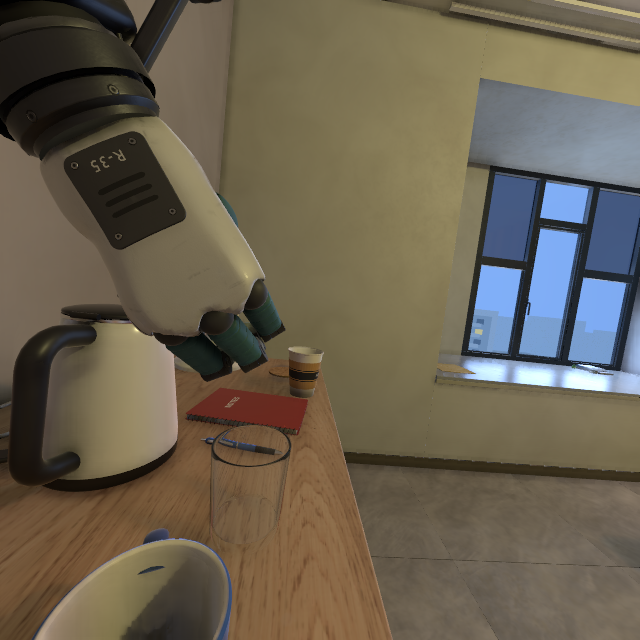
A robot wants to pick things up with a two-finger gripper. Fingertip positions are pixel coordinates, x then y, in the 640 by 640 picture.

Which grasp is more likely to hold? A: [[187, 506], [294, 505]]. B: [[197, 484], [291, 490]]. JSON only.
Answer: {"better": "B", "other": "slips"}

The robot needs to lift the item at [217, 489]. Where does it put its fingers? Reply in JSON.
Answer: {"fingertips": [[203, 471], [292, 470]]}

